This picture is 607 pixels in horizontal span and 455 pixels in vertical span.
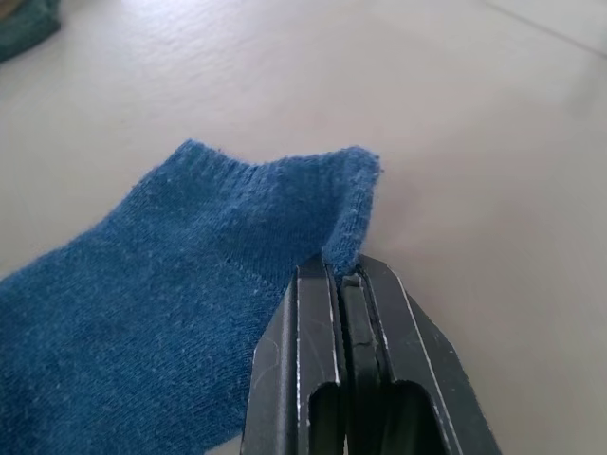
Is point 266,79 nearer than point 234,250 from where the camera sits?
No

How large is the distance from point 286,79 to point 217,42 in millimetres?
51

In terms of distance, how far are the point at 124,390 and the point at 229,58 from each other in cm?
14.8

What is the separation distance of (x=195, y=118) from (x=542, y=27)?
0.150m

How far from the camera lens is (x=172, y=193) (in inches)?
4.75

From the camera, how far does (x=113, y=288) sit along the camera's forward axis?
0.348 ft

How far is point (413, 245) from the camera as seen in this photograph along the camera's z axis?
0.106 meters

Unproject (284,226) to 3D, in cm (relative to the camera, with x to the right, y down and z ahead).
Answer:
(-0.4, 0.0, 10.5)

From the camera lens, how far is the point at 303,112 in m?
0.148

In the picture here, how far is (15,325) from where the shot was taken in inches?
4.06

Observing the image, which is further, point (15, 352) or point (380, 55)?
point (380, 55)

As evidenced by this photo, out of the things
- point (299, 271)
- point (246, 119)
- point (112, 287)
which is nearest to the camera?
point (299, 271)

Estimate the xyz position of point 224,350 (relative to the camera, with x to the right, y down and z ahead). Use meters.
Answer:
(-0.018, 0.030, 0.092)

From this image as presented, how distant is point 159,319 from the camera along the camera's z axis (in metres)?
0.100

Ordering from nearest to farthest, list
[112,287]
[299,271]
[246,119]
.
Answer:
[299,271] < [112,287] < [246,119]

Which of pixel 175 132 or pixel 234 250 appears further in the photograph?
pixel 175 132

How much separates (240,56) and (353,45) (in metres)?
0.053

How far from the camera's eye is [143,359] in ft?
0.309

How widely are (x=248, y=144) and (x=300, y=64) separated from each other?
5.0 cm

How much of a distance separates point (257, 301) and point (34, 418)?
0.198ft

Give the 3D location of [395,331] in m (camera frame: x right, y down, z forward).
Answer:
(0.017, 0.018, 0.065)

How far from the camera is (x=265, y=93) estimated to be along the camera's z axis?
159 millimetres

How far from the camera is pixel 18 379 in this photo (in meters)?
0.095
